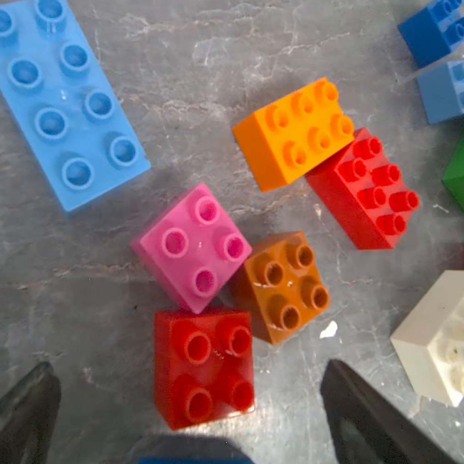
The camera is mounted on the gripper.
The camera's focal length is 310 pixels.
Question: If something is placed just left of the orange brick at (295, 134) in the picture, is it on the side of the orange brick at (295, 134) that faces the red square brick at (204, 366)?
Answer: yes

Question: Scanning the gripper right-to-left across the camera view, does it line up with the long light-blue brick at (55, 102) before or after crossing where it is now?
Answer: after

Question: Suppose the orange brick at (295, 134) and the pink brick at (192, 248) swapped spots. In the image, which side of the orange brick at (295, 134) would the pink brick at (192, 248) then be on: right or left?
Answer: right

Question: From the camera's view, would pushing the red square brick at (204, 366) on its right side make it slide toward the long light-blue brick at (55, 102)?
Answer: yes

Question: If a horizontal line swept up the image from its bottom edge, which would it touch first, the long light-blue brick at (55, 102) or the red square brick at (204, 366)?
Answer: the red square brick

Question: With y measured upward from the image's bottom edge, is the y of the pink brick at (192, 248) greater than the y of the red square brick at (204, 366)?
Answer: yes

